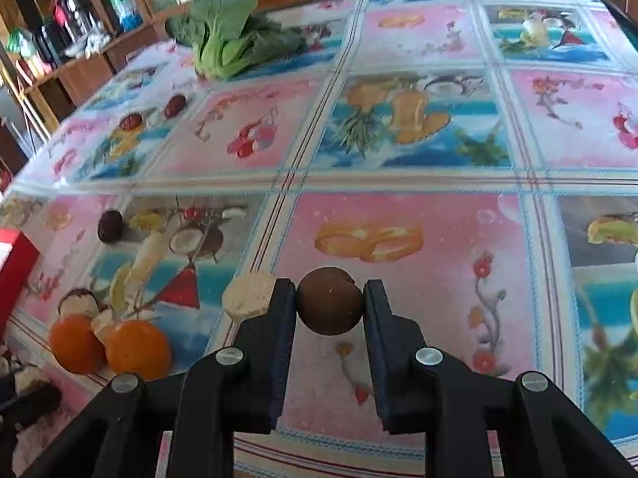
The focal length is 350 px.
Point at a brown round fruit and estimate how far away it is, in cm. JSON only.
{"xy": [327, 297], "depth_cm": 11.2}
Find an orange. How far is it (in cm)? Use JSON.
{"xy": [137, 346], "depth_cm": 13.2}
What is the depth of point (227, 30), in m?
0.329
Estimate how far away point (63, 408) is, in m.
0.132
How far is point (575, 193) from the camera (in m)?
0.160
